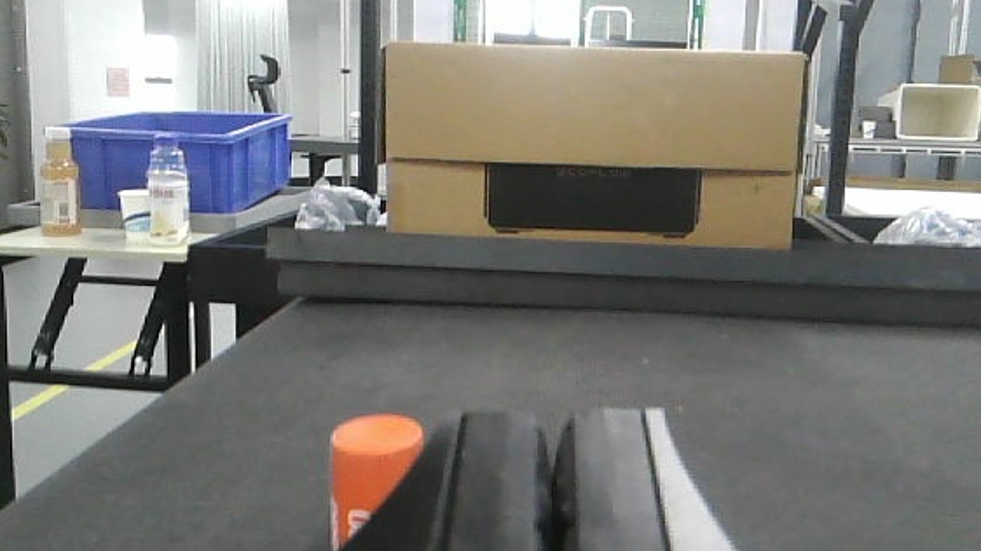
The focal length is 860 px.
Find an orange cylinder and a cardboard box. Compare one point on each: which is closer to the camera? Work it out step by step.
Orange cylinder: at (376, 447), depth ≈ 42.2 cm
Cardboard box: at (613, 145), depth ≈ 96.3 cm
Compare the depths: 42.2 < 96.3
Closer to the camera: orange cylinder
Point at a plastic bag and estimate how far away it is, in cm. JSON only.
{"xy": [927, 225], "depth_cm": 171.4}
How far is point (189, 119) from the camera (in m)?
1.98
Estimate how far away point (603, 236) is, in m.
0.99
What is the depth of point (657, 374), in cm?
77.2
